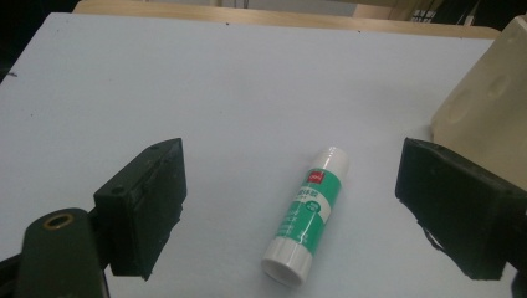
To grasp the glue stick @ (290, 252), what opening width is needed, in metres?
0.021
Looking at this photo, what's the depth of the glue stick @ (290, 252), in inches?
5.5
